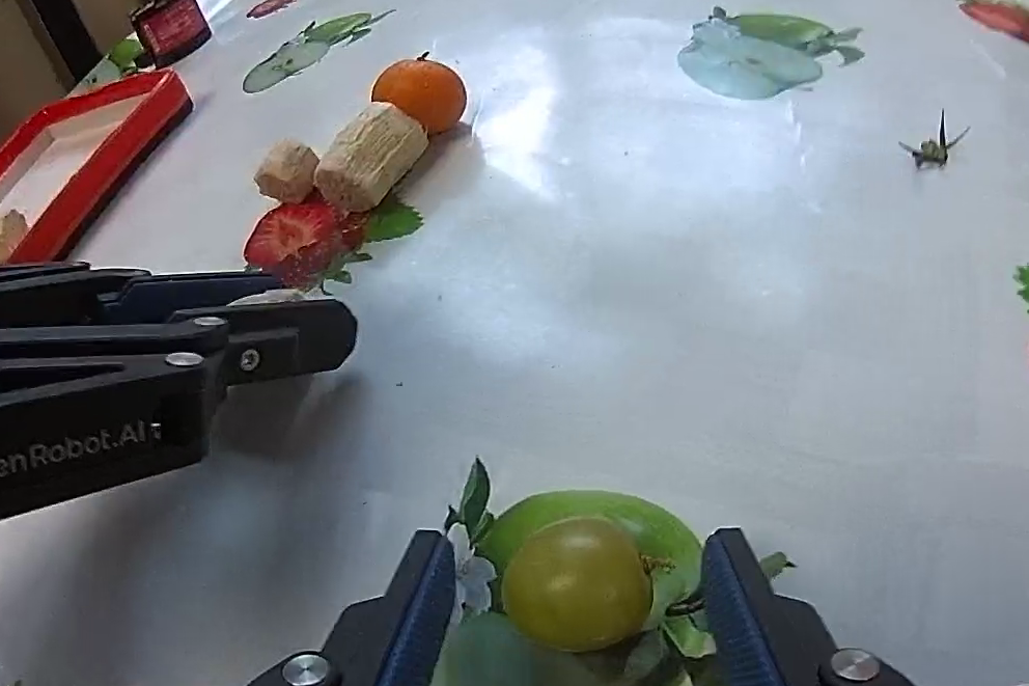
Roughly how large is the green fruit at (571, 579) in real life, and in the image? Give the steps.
Real span ≈ 2.5 cm
Opposite edges: (553, 523), (595, 649)
Apparent span = sqrt((595 - 553)^2 + (649 - 523)^2) = 133 px
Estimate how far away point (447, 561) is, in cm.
11.0
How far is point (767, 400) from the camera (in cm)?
14.6
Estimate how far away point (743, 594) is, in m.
0.09
